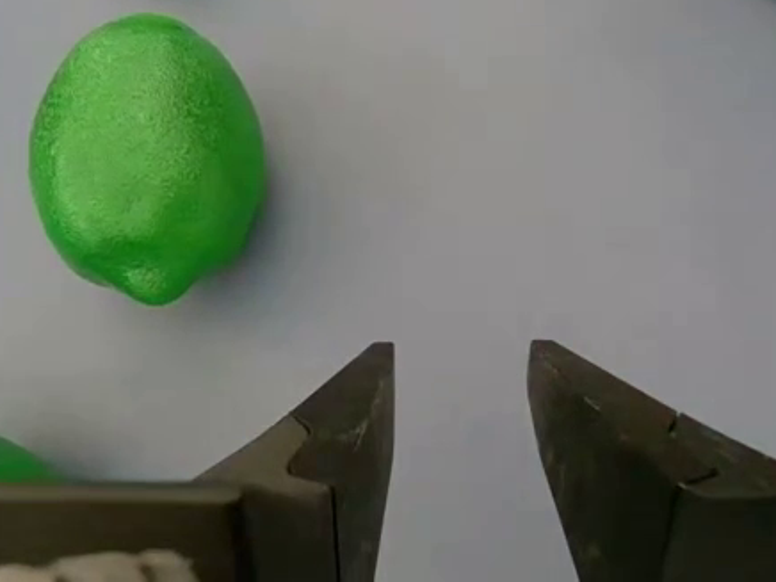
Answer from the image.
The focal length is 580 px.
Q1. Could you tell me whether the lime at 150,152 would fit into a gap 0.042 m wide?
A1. no

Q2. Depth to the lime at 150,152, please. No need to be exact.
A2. 15 cm

